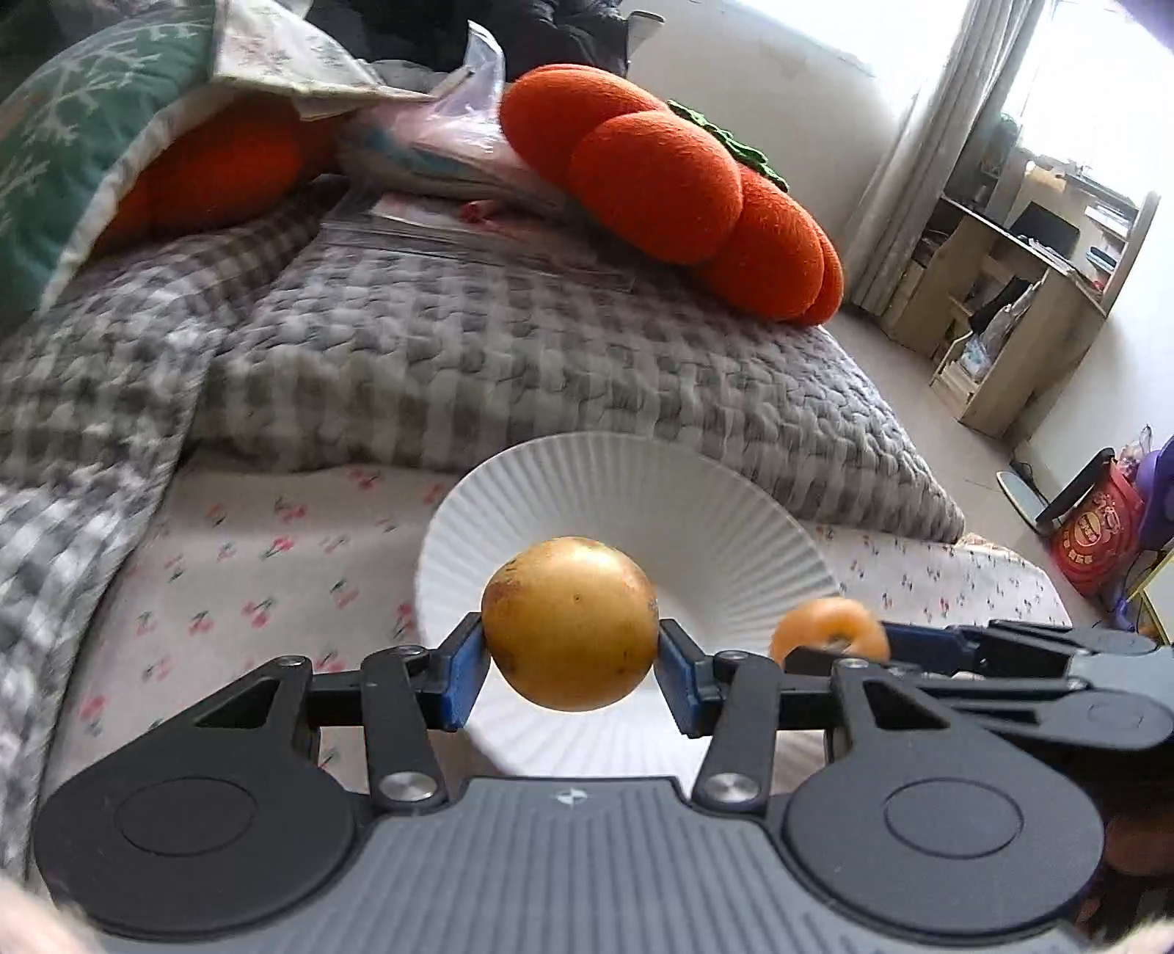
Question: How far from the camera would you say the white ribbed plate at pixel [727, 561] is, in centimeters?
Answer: 28.8 centimeters.

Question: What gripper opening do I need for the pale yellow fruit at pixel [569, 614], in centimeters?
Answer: Just about 4.4 centimeters.

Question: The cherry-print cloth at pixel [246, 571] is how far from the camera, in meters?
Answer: It's about 0.233 meters away.

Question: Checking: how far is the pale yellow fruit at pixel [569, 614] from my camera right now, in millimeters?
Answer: Close to 128 millimeters.

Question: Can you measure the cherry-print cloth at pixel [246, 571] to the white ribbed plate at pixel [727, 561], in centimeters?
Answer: Roughly 25.0 centimeters in a straight line.

